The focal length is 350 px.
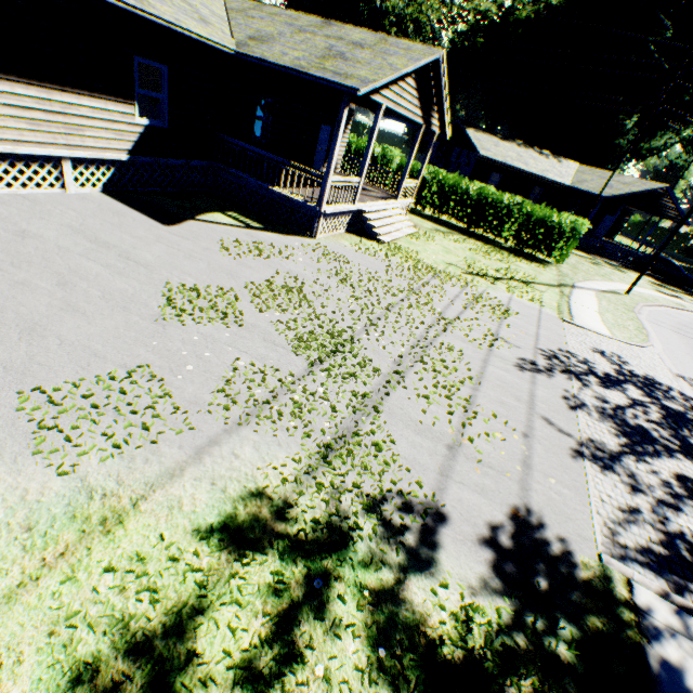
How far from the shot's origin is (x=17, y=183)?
856cm

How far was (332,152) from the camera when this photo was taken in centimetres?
1077

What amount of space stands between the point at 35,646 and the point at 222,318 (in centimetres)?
488

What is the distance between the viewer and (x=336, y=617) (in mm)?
3131

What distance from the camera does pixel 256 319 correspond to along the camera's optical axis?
6.95 m

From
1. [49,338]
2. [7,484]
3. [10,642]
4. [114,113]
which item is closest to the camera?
[10,642]

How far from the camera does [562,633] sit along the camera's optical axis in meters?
3.64

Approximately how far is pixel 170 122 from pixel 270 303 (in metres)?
8.03

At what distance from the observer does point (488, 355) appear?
855 centimetres

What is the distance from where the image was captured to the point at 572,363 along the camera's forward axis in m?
9.60

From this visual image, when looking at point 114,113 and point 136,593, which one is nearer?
point 136,593

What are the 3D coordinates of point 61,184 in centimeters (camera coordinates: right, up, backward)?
(-769, 437, -934)

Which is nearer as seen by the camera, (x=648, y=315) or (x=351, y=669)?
(x=351, y=669)

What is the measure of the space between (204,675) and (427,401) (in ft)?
15.2

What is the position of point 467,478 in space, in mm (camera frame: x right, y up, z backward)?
(1763, -1921, -5059)

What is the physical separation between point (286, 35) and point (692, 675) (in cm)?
1741

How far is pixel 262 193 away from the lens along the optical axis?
12578 millimetres

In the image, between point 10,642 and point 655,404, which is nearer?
point 10,642

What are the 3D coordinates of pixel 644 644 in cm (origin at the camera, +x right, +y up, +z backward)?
(318, -318, -369)

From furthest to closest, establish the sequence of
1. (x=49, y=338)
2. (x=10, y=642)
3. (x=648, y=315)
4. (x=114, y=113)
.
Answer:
(x=648, y=315)
(x=114, y=113)
(x=49, y=338)
(x=10, y=642)

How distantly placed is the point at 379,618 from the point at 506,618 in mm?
1410

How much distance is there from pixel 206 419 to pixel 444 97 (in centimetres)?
1698

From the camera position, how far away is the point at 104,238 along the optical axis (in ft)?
26.1
